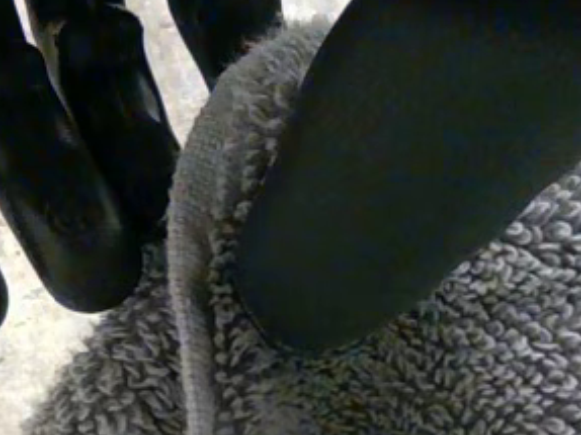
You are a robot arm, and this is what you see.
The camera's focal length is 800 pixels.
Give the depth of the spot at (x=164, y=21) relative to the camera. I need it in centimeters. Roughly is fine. 73 centimeters
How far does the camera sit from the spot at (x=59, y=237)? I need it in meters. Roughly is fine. 0.12 meters
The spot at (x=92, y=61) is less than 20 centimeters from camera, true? yes
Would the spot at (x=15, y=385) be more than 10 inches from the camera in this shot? yes
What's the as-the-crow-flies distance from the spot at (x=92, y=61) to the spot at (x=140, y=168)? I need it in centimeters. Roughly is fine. 2 centimeters
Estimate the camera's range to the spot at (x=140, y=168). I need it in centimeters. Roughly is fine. 13 centimeters
